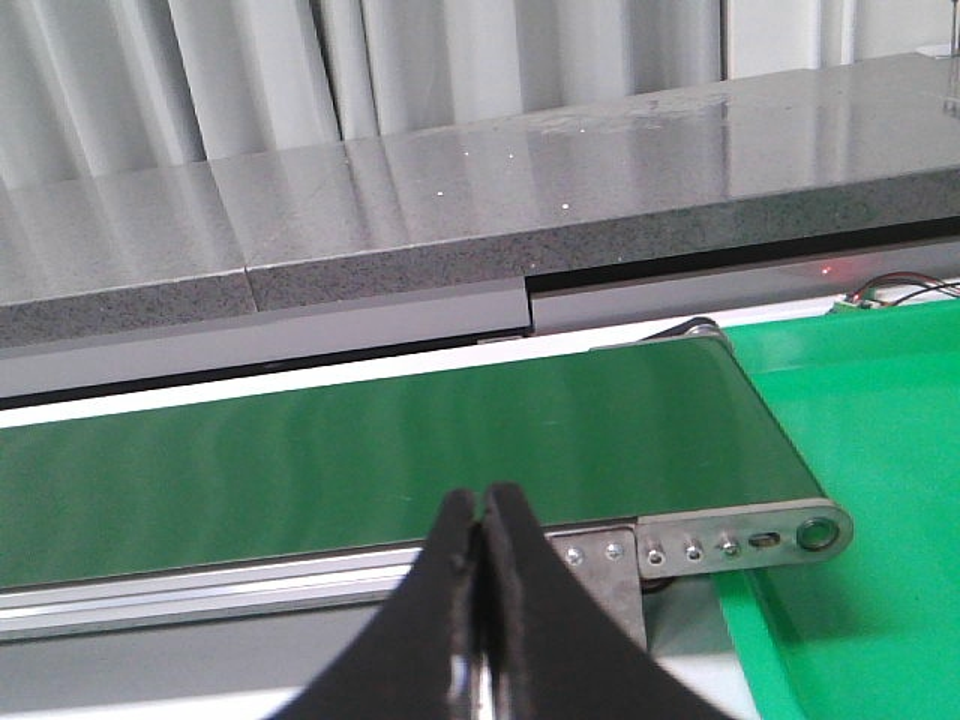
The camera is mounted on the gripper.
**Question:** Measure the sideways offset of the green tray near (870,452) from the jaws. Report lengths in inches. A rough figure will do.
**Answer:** 8 inches to the right

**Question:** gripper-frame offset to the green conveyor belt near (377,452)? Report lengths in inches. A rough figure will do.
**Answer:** 2 inches to the left, 4 inches down and 9 inches forward

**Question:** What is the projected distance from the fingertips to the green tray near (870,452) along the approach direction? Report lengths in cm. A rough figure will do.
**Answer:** about 27 centimetres

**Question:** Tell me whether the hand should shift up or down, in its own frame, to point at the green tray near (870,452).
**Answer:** down

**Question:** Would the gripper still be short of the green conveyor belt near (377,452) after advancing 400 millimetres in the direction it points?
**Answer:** no

